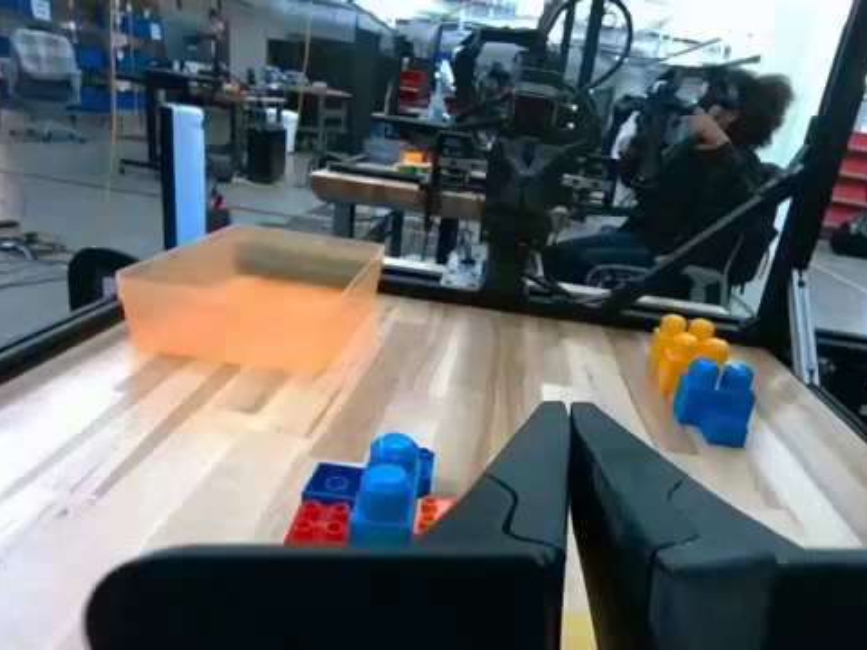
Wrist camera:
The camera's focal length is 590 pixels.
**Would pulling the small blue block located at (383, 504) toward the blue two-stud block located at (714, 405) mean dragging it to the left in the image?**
no

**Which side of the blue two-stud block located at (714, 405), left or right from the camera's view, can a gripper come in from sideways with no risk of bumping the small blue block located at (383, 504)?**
right

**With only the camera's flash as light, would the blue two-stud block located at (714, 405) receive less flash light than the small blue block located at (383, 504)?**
yes

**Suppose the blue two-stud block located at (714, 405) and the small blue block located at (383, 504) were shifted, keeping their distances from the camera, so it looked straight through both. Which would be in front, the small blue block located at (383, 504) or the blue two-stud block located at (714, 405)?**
the small blue block

